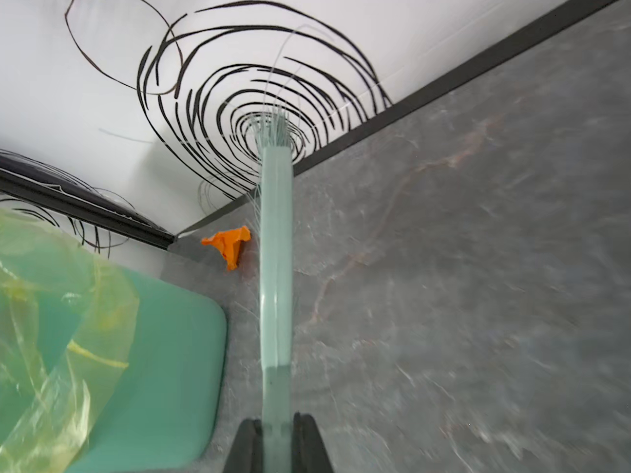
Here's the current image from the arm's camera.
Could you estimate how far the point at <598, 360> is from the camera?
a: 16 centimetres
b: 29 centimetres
a: 16 centimetres
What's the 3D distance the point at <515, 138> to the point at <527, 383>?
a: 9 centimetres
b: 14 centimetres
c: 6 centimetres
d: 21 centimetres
b: 14 centimetres
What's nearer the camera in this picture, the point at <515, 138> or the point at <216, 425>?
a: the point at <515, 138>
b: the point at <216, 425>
a: the point at <515, 138>
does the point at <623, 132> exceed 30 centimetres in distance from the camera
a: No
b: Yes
a: No
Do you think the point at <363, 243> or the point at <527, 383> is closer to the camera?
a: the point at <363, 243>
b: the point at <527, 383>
b: the point at <527, 383>
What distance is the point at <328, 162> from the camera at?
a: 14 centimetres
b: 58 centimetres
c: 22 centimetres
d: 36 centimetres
d: 36 centimetres
